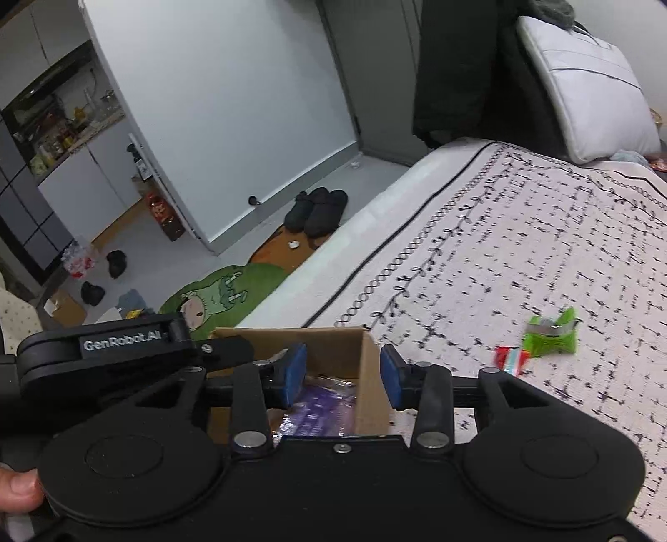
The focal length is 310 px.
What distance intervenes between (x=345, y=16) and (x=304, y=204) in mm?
852

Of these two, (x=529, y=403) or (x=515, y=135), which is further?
(x=515, y=135)

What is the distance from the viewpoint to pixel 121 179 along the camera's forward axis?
1.714 m

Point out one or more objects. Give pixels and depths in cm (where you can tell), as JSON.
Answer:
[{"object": "grey pillow", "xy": [584, 84]}, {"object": "red snack", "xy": [511, 359], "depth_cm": 23.9}, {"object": "patterned bedspread", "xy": [521, 250], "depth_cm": 32.2}, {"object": "green snack", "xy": [550, 334], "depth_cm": 23.0}]

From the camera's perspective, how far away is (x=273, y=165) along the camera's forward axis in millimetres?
1267

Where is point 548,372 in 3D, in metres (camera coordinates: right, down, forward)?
(0.188, 0.089, 0.229)

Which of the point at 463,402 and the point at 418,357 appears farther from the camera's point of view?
the point at 418,357

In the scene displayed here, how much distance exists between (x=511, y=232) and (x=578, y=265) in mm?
97

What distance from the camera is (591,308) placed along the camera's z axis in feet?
0.810

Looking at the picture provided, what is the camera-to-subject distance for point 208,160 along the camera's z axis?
1065 millimetres

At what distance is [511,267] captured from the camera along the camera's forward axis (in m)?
0.311

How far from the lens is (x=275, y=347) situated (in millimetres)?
258

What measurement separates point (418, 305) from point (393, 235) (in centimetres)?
11.0

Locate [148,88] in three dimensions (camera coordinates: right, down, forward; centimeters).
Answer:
(-67.2, -64.9, 77.5)

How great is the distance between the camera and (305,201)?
1.203 m

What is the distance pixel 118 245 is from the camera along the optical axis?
1.671 meters

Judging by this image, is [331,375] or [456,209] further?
[456,209]

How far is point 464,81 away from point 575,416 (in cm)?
51.7
